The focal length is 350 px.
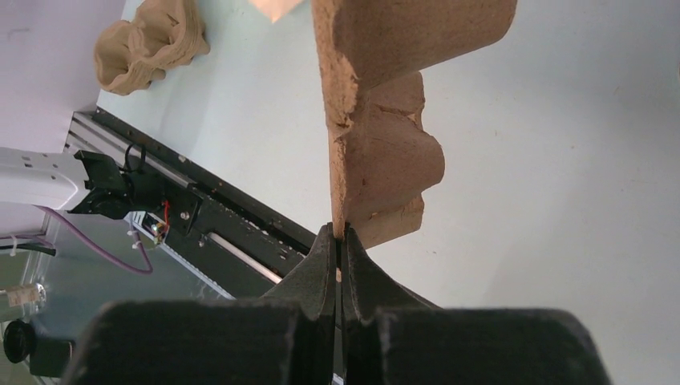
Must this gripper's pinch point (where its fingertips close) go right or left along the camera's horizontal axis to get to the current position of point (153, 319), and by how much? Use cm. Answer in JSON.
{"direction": "left", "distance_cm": 1.6}

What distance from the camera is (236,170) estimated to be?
21.28 inches

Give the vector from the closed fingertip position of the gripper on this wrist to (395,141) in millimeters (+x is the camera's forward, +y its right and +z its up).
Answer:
(-19, 21, 36)

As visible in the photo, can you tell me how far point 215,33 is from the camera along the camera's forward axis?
563mm

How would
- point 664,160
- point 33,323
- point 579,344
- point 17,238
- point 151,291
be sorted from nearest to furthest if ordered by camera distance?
point 579,344, point 664,160, point 151,291, point 17,238, point 33,323

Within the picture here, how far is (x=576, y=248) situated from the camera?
353 mm

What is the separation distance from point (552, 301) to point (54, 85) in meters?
0.908

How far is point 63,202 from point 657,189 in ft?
2.201

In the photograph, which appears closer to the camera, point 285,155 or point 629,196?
point 629,196

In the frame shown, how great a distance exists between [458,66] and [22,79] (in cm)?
75.9

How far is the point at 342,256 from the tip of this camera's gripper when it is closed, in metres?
0.040

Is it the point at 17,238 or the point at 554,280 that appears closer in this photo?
the point at 554,280

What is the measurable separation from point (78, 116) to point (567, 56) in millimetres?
866

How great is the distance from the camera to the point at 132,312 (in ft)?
0.109

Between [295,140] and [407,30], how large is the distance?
415 millimetres

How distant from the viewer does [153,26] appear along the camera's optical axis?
1.805 feet

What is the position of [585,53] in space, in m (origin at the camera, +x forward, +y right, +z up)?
(0.352, 0.250, 0.143)

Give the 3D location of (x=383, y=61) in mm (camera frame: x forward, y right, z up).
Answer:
(93, 11, 36)

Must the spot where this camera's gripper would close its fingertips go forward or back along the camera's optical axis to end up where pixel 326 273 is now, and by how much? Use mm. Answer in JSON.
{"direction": "back", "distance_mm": 56}

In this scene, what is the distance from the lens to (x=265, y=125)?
0.518 m

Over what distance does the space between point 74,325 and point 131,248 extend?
0.246 meters

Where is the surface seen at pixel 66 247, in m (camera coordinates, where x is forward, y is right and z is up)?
(0.724, -0.587, -0.116)

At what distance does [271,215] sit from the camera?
1.698ft

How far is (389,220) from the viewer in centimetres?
15.8

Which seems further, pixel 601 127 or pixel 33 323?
pixel 33 323

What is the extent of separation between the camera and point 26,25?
60.1 cm

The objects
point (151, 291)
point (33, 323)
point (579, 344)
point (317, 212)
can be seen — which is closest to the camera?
point (579, 344)
